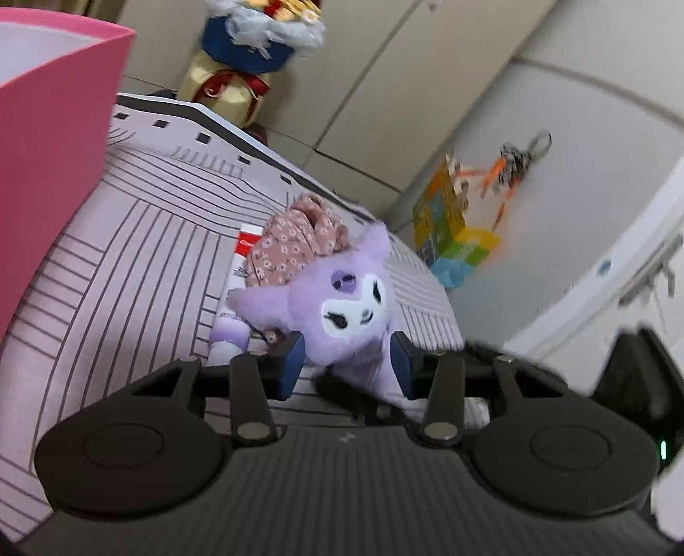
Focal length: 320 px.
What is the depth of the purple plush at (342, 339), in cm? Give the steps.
Actual size ≈ 7.7 cm
Endpoints: (307, 265), (365, 387)
Apparent size = √((365 - 307)² + (387 - 265)²) = 135 px
Distance = focal length · actual size / apparent size = 320 · 7.7 / 135 = 18.3 cm
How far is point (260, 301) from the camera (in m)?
0.17
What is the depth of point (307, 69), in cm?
73.4
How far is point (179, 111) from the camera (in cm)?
31.4
